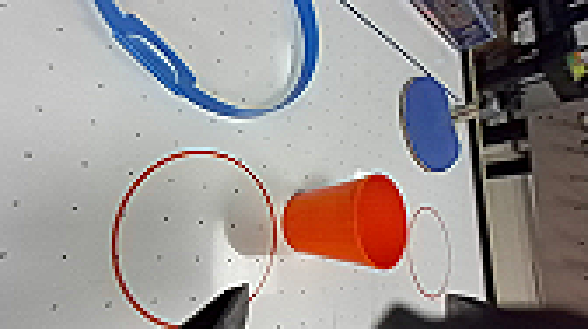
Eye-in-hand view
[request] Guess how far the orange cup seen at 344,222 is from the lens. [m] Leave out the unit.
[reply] 0.215
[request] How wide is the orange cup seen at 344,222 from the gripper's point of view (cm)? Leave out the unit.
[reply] 5.4
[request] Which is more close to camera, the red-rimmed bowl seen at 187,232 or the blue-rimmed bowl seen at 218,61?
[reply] red-rimmed bowl
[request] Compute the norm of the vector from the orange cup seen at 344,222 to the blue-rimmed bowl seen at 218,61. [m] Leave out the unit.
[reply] 0.161
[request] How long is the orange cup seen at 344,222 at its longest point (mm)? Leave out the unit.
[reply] 96
